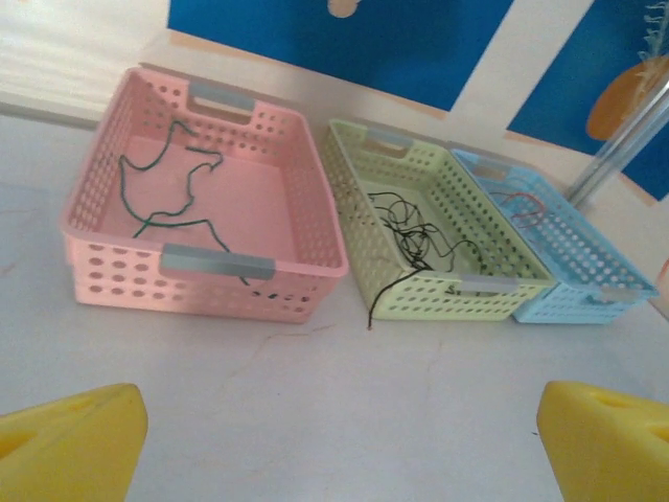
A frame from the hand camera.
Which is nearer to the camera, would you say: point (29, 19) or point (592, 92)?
point (29, 19)
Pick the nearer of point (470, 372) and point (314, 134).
point (470, 372)
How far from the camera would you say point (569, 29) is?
59.8 cm
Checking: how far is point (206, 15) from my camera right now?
46.2 cm
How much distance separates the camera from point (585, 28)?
60.4 cm
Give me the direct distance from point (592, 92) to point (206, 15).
62.7 cm
